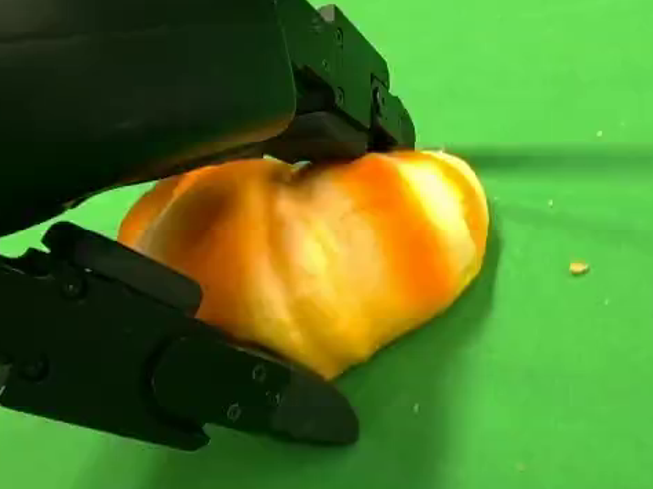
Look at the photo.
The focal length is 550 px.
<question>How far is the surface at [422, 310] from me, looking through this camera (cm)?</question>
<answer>Approx. 13.7 cm</answer>
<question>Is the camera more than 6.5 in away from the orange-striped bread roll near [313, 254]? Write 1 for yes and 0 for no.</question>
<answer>0</answer>
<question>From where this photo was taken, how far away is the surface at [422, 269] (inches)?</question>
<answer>Approx. 5.3 in</answer>
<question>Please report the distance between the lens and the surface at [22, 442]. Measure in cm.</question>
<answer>Approx. 16.1 cm</answer>
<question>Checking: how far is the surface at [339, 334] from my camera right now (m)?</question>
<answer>Approx. 0.129 m</answer>
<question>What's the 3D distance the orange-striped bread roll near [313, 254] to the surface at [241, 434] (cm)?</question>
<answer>Approx. 5.1 cm</answer>
